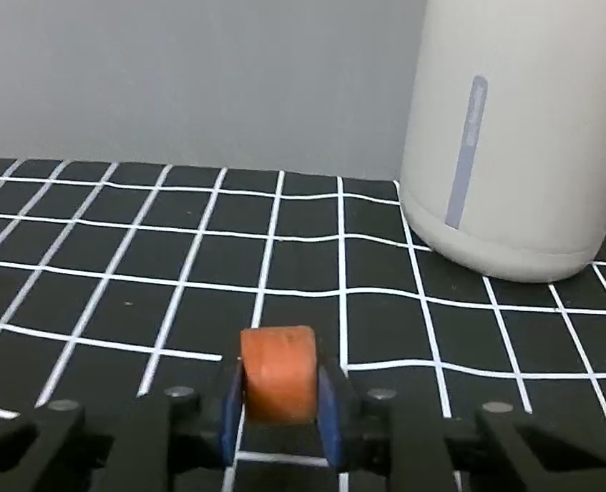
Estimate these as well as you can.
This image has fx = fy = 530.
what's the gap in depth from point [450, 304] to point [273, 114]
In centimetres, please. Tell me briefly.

Point [273, 114] is 11.9 centimeters farther back.

